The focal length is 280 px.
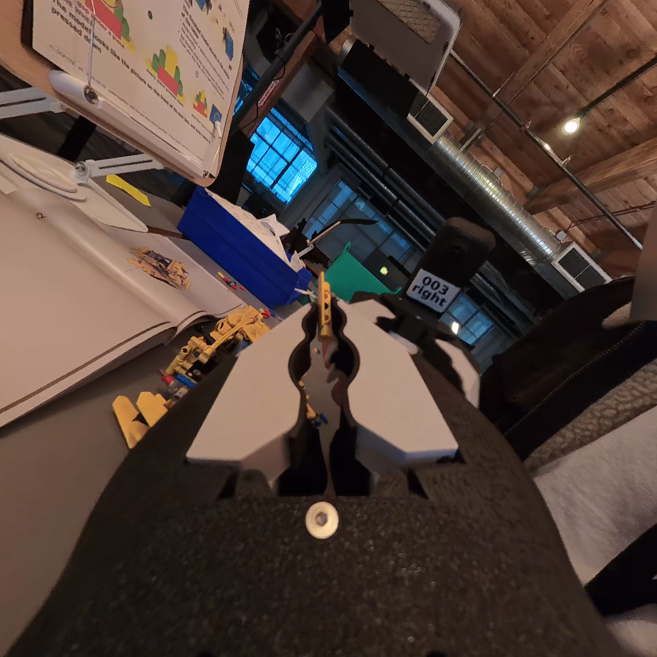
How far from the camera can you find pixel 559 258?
3248 millimetres

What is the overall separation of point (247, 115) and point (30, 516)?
484.4 cm

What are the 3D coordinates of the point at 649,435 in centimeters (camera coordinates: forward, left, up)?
(20.9, -24.3, -8.1)

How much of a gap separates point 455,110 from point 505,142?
31.15 inches

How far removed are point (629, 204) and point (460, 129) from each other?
6.984ft

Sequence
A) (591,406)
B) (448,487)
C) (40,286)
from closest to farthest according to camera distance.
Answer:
(448,487) < (40,286) < (591,406)

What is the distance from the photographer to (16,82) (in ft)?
7.535

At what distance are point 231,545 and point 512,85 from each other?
3.649 metres

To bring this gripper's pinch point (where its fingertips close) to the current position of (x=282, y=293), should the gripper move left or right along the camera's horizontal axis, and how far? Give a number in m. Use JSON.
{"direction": "left", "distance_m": 0.099}

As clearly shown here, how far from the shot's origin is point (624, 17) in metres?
1.927

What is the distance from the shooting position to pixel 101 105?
0.821ft

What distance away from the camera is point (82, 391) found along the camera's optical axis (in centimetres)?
18.0

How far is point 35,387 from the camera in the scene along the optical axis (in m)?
0.153

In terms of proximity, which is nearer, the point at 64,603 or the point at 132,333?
the point at 64,603

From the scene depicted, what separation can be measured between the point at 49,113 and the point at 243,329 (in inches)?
151.57

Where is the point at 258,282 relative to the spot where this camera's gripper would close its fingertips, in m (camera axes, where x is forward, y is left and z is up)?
(0.443, 0.152, 0.084)

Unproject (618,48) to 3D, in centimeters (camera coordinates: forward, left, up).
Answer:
(206.8, -217.9, 210.4)

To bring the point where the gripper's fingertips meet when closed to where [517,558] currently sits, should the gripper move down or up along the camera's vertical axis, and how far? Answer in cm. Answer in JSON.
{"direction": "down", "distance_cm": 5.2}

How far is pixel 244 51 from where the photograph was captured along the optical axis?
449.9 cm

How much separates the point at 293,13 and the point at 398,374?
5.520 metres

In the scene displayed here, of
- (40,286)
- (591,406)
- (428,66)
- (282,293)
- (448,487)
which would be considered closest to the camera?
(448,487)

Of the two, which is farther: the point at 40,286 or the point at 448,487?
the point at 40,286

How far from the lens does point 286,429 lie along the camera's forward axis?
0.070 m

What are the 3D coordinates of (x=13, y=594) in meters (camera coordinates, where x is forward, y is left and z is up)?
(0.104, 0.118, -0.100)

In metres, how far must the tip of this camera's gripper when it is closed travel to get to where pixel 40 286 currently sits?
0.205

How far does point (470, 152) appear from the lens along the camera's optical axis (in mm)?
3762

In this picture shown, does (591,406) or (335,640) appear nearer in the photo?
(335,640)
